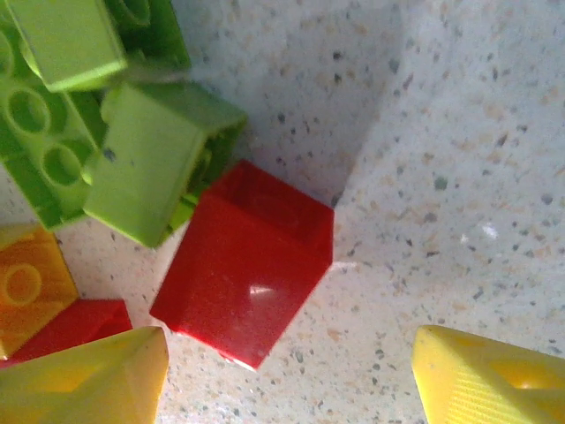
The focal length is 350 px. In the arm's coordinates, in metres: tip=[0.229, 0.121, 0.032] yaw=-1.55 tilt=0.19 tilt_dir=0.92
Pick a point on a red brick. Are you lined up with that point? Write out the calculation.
Red brick: at (247, 276)
Going straight down, the gripper lands at: (299, 295)
Offset right in the image ≈ -0.007 m
Offset up in the image ≈ 0.024 m
Image right, in the arm's axes = (cos(yaw), sin(yaw)) = (cos(-1.55), sin(-1.55)) = (0.021, -1.000)
Image up, in the arm's axes = (-sin(yaw), cos(yaw)) = (1.000, 0.021)
Move = offset right · image right + offset up · image up = -0.007 · (0.021, -1.000) + 0.024 · (1.000, 0.021) = (0.024, 0.008) m
Target = tip + move = (0.229, 0.121) + (0.024, 0.008) = (0.253, 0.129) m
Distance to move = √(0.024² + 0.008²) = 0.025 m
Lined up (within 0.02 m)? 0.025 ≥ 0.02, so no
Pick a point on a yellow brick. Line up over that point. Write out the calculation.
Yellow brick: at (31, 287)
Going straight down, the gripper lands at: (299, 295)
Offset right in the image ≈ -0.086 m
Offset up in the image ≈ 0.005 m
Image right, in the arm's axes = (cos(yaw), sin(yaw)) = (cos(-1.55), sin(-1.55)) = (0.021, -1.000)
Image up, in the arm's axes = (-sin(yaw), cos(yaw)) = (1.000, 0.021)
Move = offset right · image right + offset up · image up = -0.086 · (0.021, -1.000) + 0.005 · (1.000, 0.021) = (0.003, 0.086) m
Target = tip + move = (0.229, 0.121) + (0.003, 0.086) = (0.232, 0.207) m
Distance to move = √(0.003² + 0.086²) = 0.086 m
Lined up to begin with (within 0.02 m)? 0.086 ≥ 0.02, so no
